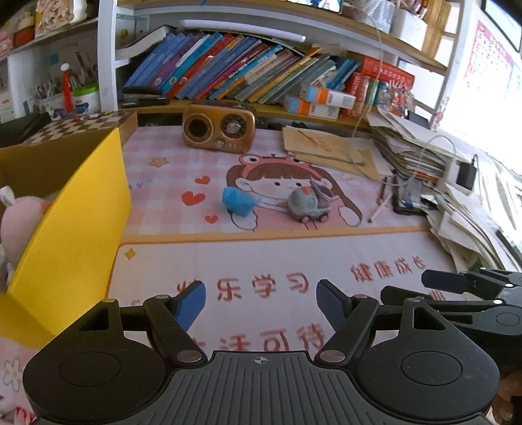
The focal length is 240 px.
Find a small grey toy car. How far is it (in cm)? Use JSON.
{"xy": [309, 202], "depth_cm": 31.3}
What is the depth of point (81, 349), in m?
0.05
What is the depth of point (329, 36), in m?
0.56
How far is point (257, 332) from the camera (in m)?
0.21
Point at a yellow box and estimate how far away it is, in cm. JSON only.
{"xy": [62, 273], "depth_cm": 13.0}
